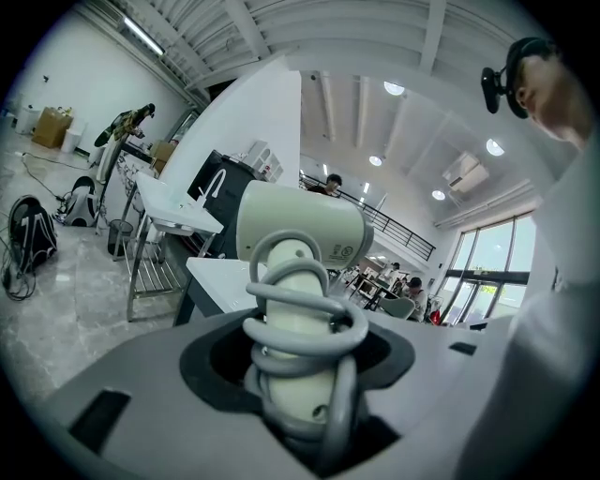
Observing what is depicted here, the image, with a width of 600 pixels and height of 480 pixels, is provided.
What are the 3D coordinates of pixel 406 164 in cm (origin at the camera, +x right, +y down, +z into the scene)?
(501.1, -351.4, 522.1)

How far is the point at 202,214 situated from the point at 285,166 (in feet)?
10.96

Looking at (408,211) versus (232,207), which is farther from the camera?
(408,211)

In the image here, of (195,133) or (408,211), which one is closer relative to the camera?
(195,133)

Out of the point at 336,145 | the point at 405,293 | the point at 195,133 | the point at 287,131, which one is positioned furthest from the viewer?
the point at 336,145

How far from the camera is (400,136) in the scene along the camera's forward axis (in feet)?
14.10

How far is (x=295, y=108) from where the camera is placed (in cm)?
264.2

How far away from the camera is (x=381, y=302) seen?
1561 mm

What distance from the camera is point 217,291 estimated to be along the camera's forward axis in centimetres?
35.4

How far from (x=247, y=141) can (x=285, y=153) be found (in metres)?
1.32

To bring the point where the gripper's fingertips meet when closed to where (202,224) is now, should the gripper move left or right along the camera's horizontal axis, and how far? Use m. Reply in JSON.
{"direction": "left", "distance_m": 0.580}

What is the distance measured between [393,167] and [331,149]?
3490mm

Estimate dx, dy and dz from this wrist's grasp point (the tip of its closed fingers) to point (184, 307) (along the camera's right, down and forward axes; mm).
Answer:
(-417, 188, 284)

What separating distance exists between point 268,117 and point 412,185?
7304 mm

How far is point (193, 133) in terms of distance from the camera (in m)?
0.93

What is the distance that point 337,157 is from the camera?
7.37m

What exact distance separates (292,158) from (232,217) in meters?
3.26

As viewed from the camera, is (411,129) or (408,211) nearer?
(411,129)

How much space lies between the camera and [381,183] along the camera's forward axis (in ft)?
22.22

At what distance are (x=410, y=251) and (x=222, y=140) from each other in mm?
7600

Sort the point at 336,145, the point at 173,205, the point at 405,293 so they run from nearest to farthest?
the point at 173,205 < the point at 405,293 < the point at 336,145

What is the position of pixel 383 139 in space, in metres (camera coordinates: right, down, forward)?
(3.842, -4.560, 5.053)

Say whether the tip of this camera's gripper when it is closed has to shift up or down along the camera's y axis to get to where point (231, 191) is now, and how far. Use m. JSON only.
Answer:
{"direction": "up", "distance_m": 0.522}

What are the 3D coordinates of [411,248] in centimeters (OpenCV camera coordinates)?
(531.7, 44.8, 569.5)

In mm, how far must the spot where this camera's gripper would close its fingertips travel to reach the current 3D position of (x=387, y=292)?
2327

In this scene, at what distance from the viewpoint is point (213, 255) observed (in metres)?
1.26

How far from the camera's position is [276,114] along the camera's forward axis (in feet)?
7.67
